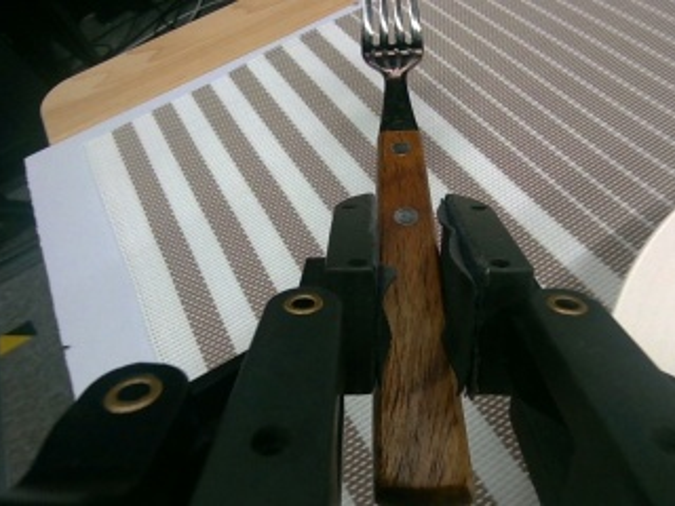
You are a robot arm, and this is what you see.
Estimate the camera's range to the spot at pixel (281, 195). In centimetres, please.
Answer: 20.0 cm
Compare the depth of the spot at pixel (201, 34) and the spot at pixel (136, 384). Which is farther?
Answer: The spot at pixel (201, 34)
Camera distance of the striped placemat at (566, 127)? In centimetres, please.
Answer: 18.7 cm
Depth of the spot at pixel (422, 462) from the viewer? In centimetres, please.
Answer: 7.3 cm
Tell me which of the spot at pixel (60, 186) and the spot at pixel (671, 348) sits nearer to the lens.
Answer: The spot at pixel (671, 348)
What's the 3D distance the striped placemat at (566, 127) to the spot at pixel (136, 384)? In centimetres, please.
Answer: 18.9 cm
